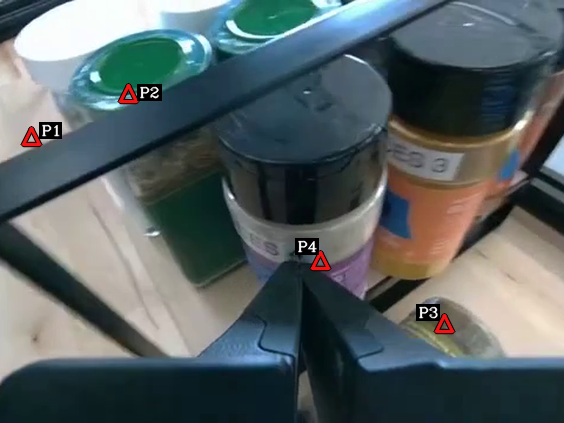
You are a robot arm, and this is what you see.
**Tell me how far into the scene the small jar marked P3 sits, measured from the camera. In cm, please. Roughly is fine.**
Estimated at 17 centimetres.

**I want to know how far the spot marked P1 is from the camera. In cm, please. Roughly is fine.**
It's 35 centimetres away.

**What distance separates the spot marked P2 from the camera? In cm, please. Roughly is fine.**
11 centimetres, roughly.

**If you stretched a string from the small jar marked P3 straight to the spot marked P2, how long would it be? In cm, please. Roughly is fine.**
Estimated: 16 centimetres.

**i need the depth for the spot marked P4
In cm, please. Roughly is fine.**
Looks like 11 centimetres.

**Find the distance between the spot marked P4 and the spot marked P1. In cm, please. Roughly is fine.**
35 centimetres

